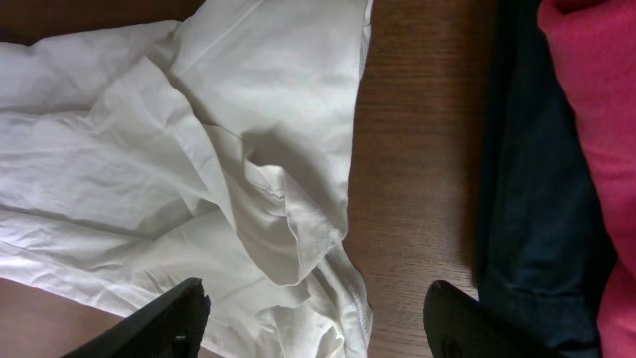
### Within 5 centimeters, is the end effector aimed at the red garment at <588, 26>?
Nope

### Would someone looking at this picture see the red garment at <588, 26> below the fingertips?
Nope

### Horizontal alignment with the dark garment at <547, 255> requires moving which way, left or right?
right

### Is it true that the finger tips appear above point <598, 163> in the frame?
Nope

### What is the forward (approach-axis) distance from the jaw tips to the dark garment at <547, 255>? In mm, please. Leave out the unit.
40

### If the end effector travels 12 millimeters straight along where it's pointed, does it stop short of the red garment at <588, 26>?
Yep

